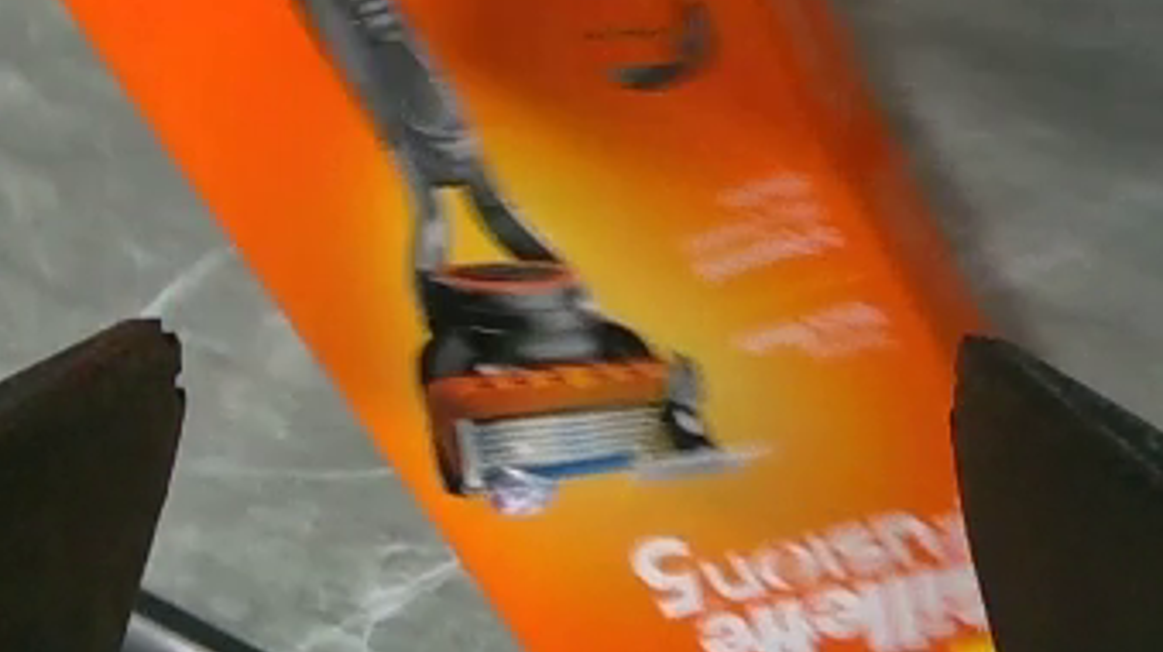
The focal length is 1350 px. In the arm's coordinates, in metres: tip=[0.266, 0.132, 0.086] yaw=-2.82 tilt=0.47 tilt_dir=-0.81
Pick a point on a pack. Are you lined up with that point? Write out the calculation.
Pack: at (557, 197)
Where the gripper would land: (659, 162)
Offset right in the picture ≈ -0.016 m
Offset up in the picture ≈ -0.008 m
Picture right, in the arm's axes = (cos(yaw), sin(yaw)) = (cos(-2.82), sin(-2.82)) = (-0.949, -0.316)
Picture up, in the arm's axes = (-sin(yaw), cos(yaw)) = (0.316, -0.949)
Move = offset right · picture right + offset up · picture up = -0.016 · (-0.949, -0.316) + (-0.008) · (0.316, -0.949) = (0.013, 0.013) m
Goal = tip + move = (0.266, 0.132) + (0.013, 0.013) = (0.279, 0.145) m
Distance to move = √(0.013² + 0.013²) = 0.018 m
Lined up (within 0.02 m)? 0.018 < 0.02, so yes
